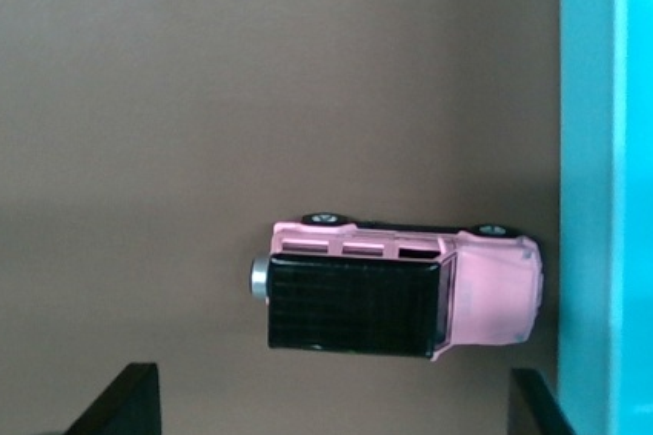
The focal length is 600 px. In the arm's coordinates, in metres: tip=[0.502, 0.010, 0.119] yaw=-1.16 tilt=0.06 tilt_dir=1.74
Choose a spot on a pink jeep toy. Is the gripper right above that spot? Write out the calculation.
Pink jeep toy: pixel (346, 286)
Where the gripper would land: (357, 303)
Error right in the image ≈ -0.005 m
Error up in the image ≈ 0.006 m
Image right, in the arm's axes = (cos(yaw), sin(yaw)) = (cos(-1.16), sin(-1.16)) = (0.399, -0.917)
Image up, in the arm's axes = (-sin(yaw), cos(yaw)) = (0.917, 0.399)
Move = error right · image right + error up · image up = -0.005 · (0.399, -0.917) + 0.006 · (0.917, 0.399) = (0.004, 0.007) m
New position = tip + move = (0.502, 0.010) + (0.004, 0.007) = (0.506, 0.017) m
Length of the move = √(0.004² + 0.007²) = 0.008 m
Lined up (within 0.02 m)? 0.008 < 0.02, so yes
